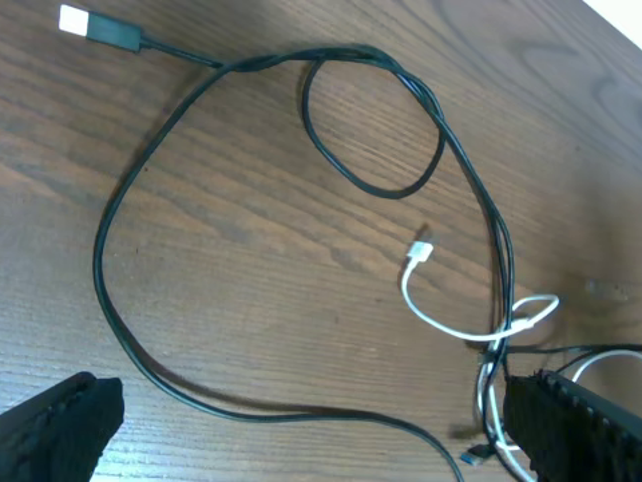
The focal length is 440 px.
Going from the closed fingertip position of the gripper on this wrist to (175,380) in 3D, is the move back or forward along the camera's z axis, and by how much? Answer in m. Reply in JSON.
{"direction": "forward", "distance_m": 0.155}

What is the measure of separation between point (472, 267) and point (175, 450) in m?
0.266

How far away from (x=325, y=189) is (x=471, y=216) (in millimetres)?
144

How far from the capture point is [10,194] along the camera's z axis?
0.215 metres

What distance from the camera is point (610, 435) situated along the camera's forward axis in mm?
69

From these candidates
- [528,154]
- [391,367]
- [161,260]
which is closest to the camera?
[161,260]

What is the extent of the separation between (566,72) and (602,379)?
1.062ft

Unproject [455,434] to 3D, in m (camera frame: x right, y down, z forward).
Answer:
(0.109, 0.158, 0.353)

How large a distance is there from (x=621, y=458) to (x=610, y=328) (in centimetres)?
48.6

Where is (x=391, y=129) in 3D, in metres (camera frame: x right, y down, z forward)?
(0.054, -0.086, 0.337)

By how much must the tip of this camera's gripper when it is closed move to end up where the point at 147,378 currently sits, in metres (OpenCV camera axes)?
(-0.095, 0.043, 0.146)

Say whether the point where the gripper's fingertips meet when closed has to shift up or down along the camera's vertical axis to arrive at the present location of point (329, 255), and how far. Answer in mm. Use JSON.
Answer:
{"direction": "up", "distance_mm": 24}

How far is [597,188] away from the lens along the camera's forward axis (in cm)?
47.1

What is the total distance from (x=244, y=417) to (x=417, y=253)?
0.573 ft

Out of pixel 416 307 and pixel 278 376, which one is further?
pixel 416 307

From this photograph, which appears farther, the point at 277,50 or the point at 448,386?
the point at 448,386

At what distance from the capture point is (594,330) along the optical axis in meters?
0.454

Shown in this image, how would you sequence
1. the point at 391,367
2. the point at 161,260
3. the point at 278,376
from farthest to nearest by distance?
the point at 391,367 > the point at 278,376 > the point at 161,260

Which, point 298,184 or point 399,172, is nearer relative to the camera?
point 298,184

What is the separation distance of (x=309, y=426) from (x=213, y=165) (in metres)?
0.182

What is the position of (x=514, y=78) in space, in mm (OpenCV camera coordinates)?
(183, -154, 412)

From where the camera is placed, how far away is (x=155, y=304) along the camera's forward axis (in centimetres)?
24.7

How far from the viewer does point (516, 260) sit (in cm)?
40.0

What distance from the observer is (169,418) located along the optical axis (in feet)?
0.811

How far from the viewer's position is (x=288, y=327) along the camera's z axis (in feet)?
0.939

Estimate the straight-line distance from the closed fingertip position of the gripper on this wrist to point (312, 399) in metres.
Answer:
0.211

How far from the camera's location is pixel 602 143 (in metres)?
0.481
